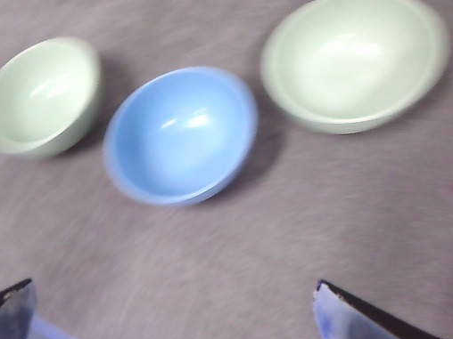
Input: The blue bowl located at (x=179, y=140) narrower than 86 mm?
Output: No
Input: In camera terms, the target is the top bowl located at (x=38, y=107): what left/right, up/down and forward/back move should the blue bowl located at (x=179, y=140) make to get there? (Unit: millimeters)
Output: 167 mm left; 51 mm up; 66 mm forward
